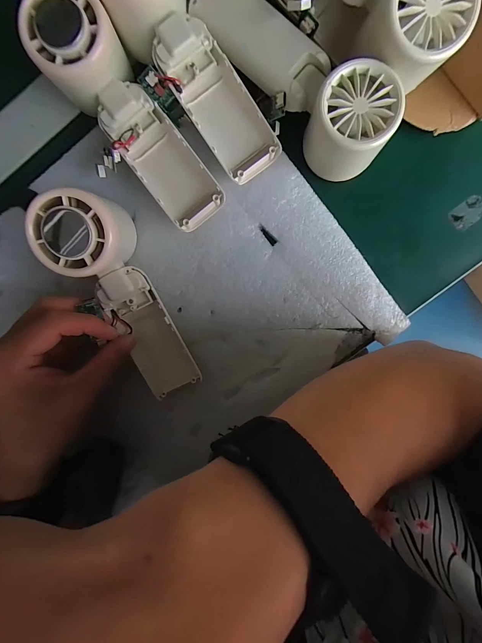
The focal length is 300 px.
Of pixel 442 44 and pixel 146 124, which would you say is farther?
pixel 146 124

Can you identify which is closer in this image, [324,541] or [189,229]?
[324,541]

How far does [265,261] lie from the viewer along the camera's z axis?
0.245 m

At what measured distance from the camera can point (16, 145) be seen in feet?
0.829

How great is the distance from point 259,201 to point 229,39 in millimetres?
108

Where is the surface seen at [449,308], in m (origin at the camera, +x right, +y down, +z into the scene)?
(0.687, -0.039, 0.985)

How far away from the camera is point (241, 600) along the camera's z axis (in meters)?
0.072

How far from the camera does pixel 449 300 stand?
0.981 metres

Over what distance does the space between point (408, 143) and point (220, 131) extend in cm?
14.8

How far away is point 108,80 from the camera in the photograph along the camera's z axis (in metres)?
0.206

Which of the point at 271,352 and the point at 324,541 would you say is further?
the point at 271,352

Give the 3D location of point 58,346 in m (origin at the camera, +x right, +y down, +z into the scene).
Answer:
(-0.119, 0.017, 0.194)

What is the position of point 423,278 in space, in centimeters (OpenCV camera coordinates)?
(15.4, -3.6, 25.2)

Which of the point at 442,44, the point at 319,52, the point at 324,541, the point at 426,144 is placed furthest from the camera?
the point at 426,144

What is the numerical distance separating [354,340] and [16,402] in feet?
0.814

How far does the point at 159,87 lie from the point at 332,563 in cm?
27.6

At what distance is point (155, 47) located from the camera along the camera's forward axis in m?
0.201

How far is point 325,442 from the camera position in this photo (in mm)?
113

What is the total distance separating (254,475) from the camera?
0.098 meters

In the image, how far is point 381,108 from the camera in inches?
7.46

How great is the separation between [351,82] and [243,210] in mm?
105

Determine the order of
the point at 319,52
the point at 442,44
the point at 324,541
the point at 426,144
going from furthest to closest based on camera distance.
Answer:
the point at 426,144 → the point at 319,52 → the point at 442,44 → the point at 324,541

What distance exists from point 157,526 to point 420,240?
0.270m
